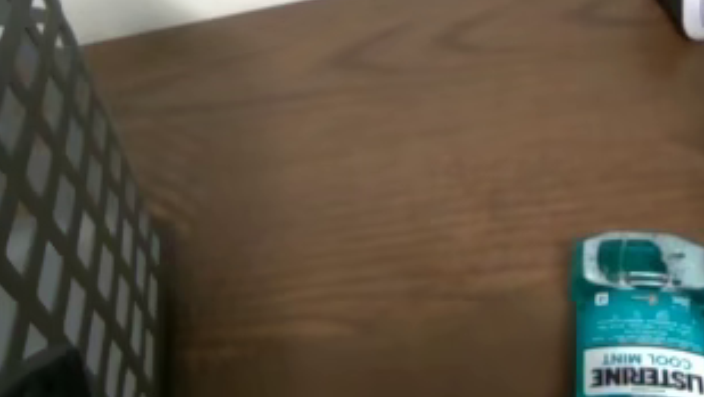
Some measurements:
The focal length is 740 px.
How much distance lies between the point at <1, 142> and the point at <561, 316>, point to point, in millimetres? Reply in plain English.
The Euclidean distance from the point at <1, 142> to the point at <561, 316> measures 288 mm.
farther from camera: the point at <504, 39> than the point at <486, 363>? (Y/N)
Y
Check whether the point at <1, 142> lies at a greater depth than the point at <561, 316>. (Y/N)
N
